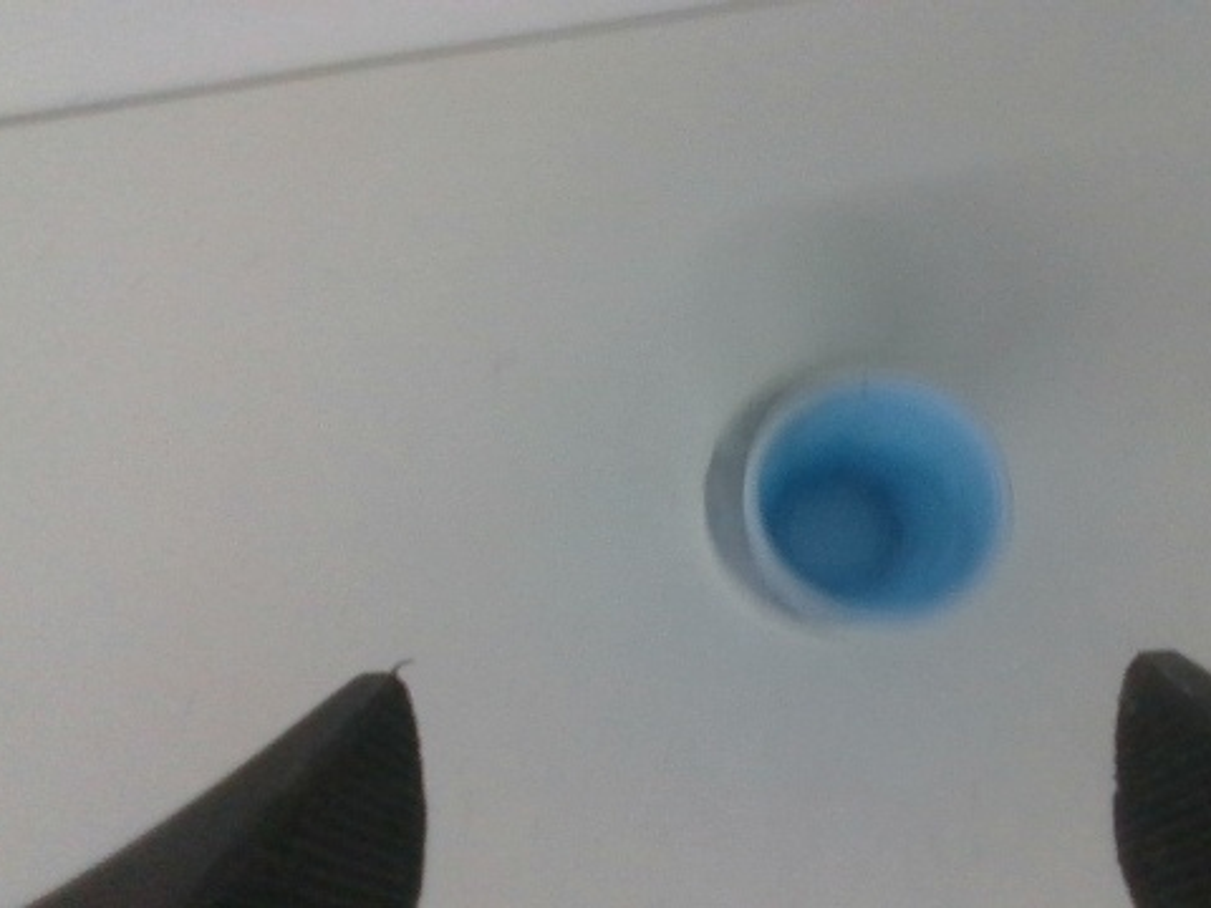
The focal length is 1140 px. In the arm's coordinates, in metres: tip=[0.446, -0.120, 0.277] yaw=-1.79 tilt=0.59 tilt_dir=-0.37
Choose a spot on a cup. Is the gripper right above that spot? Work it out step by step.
Cup: at (881, 495)
Going straight down, the gripper lands at: (684, 706)
Gap right in the image ≈ 0.068 m
Gap up in the image ≈ 0.065 m
Image right, in the arm's axes = (cos(yaw), sin(yaw)) = (cos(-1.79), sin(-1.79)) = (-0.217, -0.976)
Image up, in the arm's axes = (-sin(yaw), cos(yaw)) = (0.976, -0.217)
Move = gap right × image right + gap up × image up = 0.068 × (-0.217, -0.976) + 0.065 × (0.976, -0.217) = (0.049, -0.080) m
New position = tip + move = (0.446, -0.120) + (0.049, -0.080) = (0.495, -0.200) m
Distance to move = √(0.049² + (-0.080)²) = 0.094 m
Lined up (within 0.02 m)? 0.094 ≥ 0.02, so no
